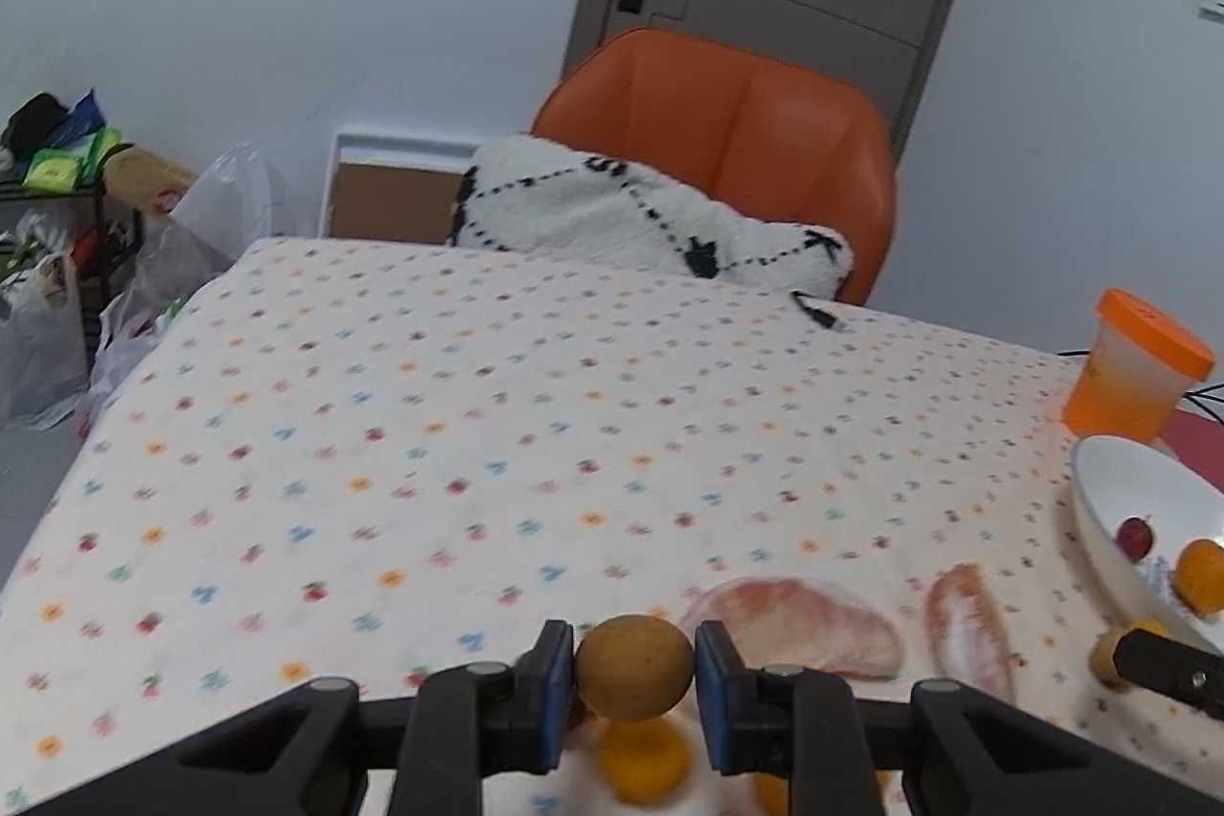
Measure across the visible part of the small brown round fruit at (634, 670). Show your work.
True size ~ 2.2 cm
Endpoints: (634, 615), (634, 721)
Size in the image = 721 - 615 = 106 px
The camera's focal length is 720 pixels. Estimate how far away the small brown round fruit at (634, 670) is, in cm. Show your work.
Distance from the camera = focal length * true size / size in the image = 720 * 2.2 / 106 = 14.9 cm
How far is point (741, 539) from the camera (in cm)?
27.4
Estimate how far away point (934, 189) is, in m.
1.50
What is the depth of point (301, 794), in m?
0.07
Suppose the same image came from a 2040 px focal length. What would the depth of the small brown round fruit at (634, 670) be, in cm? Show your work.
Distance from the camera = focal length * true size / size in the image = 2040 * 2.2 / 106 = 42.3 cm
